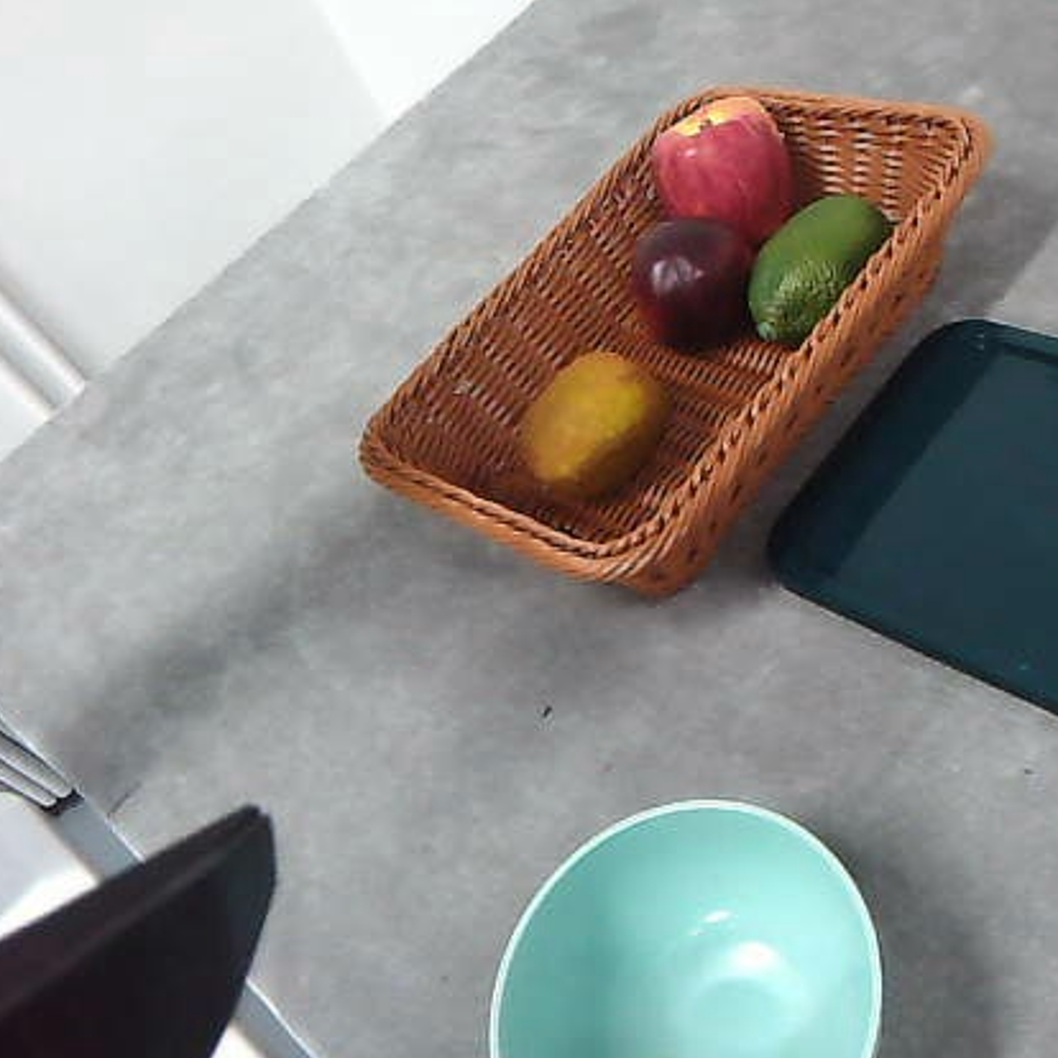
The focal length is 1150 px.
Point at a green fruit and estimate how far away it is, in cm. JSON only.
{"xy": [819, 261], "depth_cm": 51.3}
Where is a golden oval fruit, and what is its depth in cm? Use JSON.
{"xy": [596, 420], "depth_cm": 50.4}
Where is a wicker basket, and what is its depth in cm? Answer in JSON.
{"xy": [502, 479], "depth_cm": 56.9}
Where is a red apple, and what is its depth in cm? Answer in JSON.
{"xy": [727, 164], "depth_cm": 55.9}
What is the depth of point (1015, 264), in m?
0.555
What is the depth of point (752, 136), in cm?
56.3
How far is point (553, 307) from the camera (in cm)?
58.4
